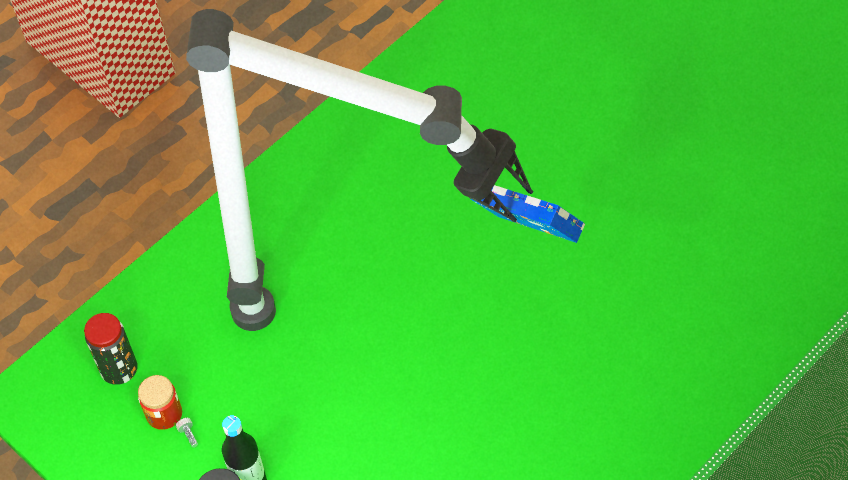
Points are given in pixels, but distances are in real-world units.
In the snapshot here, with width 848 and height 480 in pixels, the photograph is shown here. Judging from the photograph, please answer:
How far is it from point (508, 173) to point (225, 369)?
0.675m

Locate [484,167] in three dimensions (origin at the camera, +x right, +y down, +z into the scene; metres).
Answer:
(0.096, -0.115, 2.680)

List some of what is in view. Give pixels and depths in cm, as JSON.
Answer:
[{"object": "bolt", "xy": [185, 428], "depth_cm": 300.4}]

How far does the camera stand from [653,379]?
3037mm

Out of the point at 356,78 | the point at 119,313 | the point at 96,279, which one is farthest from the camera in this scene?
the point at 96,279

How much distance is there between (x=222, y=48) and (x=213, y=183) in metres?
1.784

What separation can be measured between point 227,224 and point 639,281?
797 mm

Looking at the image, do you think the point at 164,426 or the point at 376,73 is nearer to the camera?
the point at 164,426

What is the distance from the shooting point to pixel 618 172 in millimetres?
3284

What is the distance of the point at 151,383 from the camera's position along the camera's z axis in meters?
2.970

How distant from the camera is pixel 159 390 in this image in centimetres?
296.1

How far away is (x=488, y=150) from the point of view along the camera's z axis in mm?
2672

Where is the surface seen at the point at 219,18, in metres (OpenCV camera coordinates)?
(-0.299, -0.324, 2.464)

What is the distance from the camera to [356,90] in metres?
2.538

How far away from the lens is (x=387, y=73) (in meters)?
3.440

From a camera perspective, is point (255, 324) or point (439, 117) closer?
point (439, 117)

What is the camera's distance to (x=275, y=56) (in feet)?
8.168

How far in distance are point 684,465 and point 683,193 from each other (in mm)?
574
